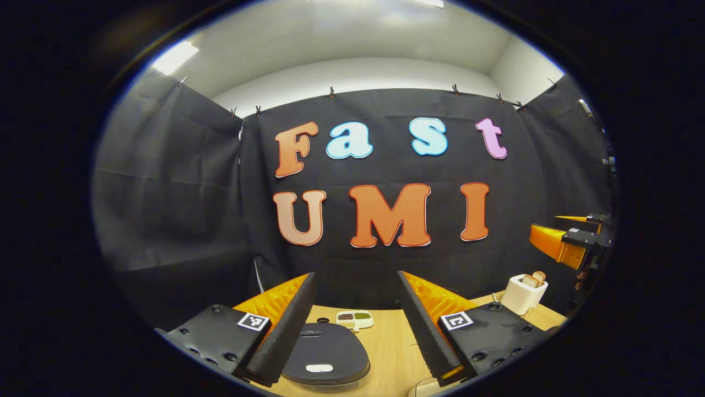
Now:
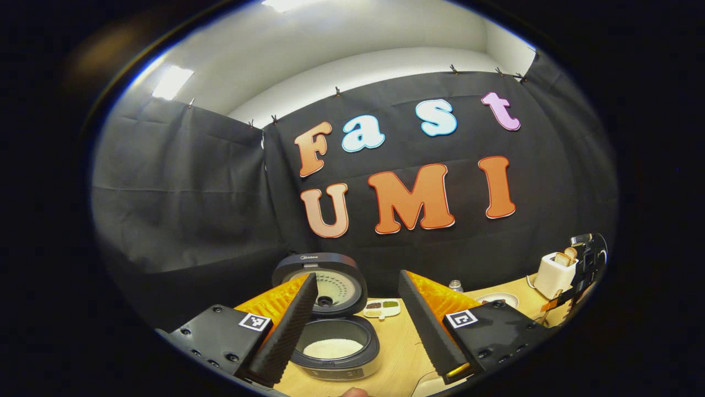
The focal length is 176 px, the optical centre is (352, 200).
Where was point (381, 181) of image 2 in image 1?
[363, 193]
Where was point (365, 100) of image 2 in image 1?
[359, 106]
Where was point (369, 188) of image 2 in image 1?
[349, 200]
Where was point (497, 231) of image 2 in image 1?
[468, 253]
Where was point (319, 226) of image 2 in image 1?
[290, 232]
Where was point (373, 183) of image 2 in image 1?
[354, 195]
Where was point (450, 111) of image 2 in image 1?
[443, 132]
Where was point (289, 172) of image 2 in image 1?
[263, 170]
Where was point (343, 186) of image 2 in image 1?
[322, 194]
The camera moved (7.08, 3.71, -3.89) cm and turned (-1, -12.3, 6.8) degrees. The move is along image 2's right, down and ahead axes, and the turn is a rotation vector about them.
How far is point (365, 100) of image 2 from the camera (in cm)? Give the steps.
Same point in image 1: (359, 106)
Lens distortion: too large to triangulate
Depth by eye ≈ 85.6 cm
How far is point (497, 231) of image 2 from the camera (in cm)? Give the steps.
Same point in image 1: (468, 253)
Lens distortion: too large to triangulate
Depth by eye ≈ 53.5 cm
